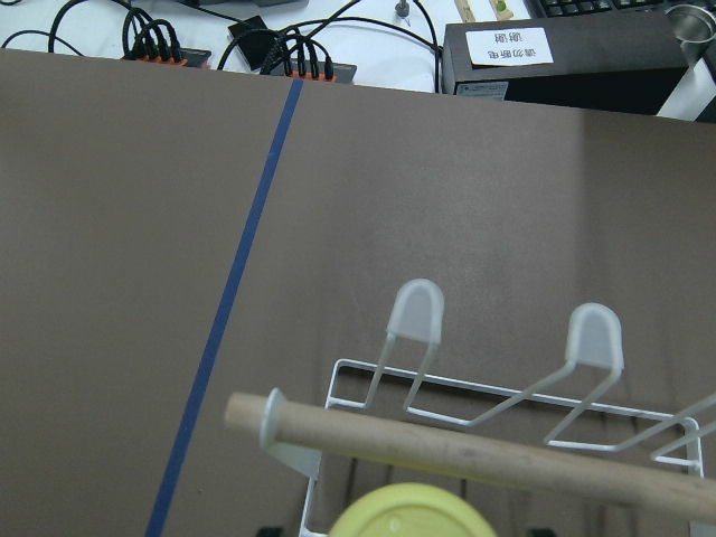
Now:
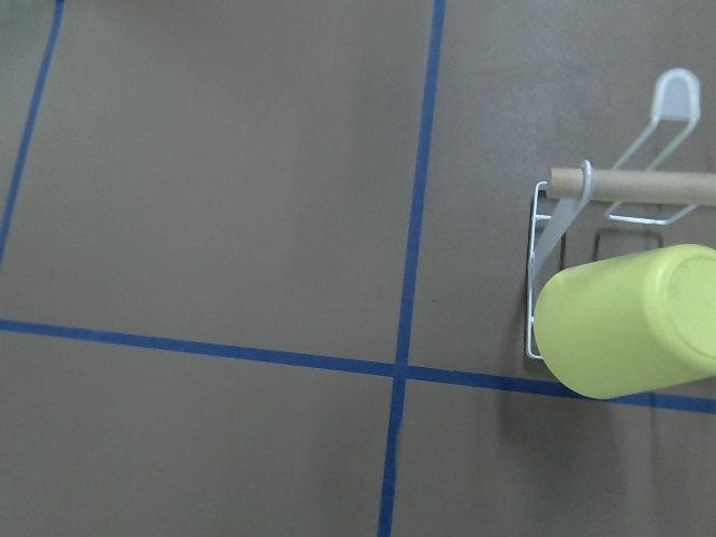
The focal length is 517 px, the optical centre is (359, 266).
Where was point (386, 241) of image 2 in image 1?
[159, 407]
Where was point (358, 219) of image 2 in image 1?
[133, 376]
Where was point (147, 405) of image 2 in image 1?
out of view
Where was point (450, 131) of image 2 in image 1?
[259, 285]
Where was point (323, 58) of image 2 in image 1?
[141, 186]
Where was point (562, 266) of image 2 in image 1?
[354, 463]
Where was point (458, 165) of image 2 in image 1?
[260, 324]
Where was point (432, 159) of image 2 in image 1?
[233, 314]
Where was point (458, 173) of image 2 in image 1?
[258, 335]
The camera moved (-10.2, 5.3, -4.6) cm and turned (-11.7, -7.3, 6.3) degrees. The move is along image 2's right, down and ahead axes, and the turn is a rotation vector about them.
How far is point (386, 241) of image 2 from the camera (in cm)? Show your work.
In image 1: (159, 407)
Lens distortion: small
Without the rotation = (159, 407) rotated by (11.7, 7.3, -6.3) degrees = (247, 311)
Shift in x = 247 - 386 = -139 px
Pixels from centre = 247 - 359 = -112 px
Depth = (focal length × move right - pixels from centre × move ahead) / shift = (517 × (-10.2) - (-112) × (-4.6)) / (-139) = (-5273.4 - 515.2) / (-139) = -5788.6 / (-139) = 41.6 cm
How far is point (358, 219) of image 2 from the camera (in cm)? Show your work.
In image 1: (133, 376)
Lens distortion: small
Without the rotation = (133, 376) rotated by (11.7, 7.3, -6.3) degrees = (219, 285)
Shift in x = 219 - 358 = -139 px
Pixels from centre = 219 - 359 = -140 px
Depth = (focal length × move right - pixels from centre × move ahead) / shift = (517 × (-10.2) - (-140) × (-4.6)) / (-139) = (-5273.4 - 644) / (-139) = -5917.4 / (-139) = 42.6 cm
